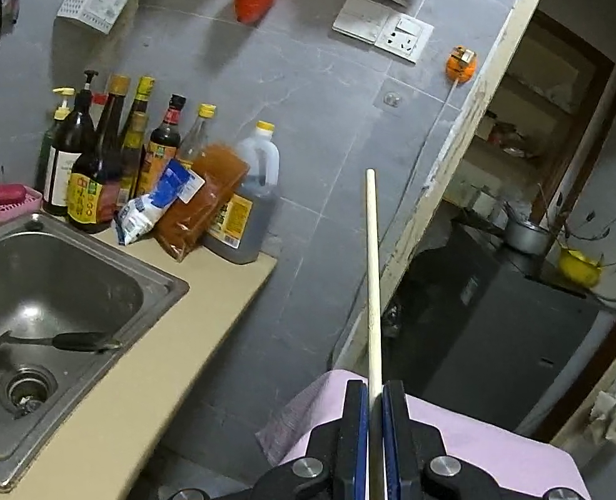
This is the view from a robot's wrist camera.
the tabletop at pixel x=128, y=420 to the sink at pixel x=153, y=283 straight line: 10 in
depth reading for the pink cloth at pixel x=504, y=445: 19 in
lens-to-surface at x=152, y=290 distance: 21 in
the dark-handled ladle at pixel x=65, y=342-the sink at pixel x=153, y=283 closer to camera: The dark-handled ladle
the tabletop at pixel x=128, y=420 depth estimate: 13 in
